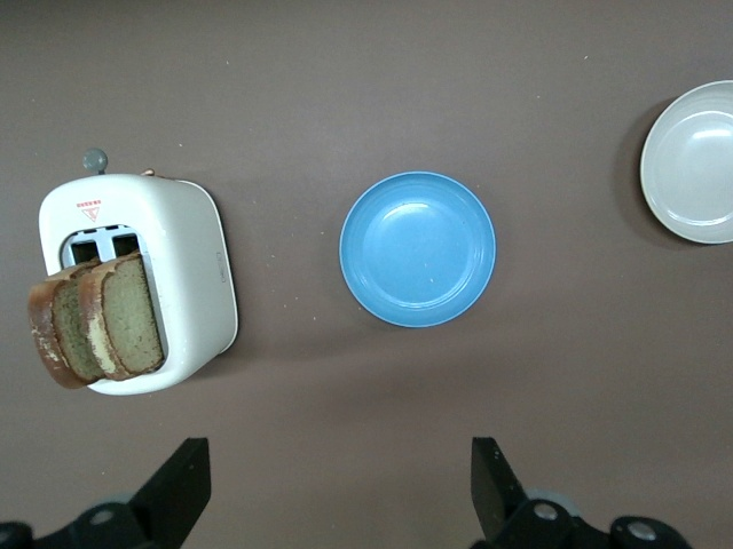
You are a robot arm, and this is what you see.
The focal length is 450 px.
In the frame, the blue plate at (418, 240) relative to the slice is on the right.
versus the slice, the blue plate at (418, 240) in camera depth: farther
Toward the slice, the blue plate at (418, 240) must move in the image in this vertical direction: down.
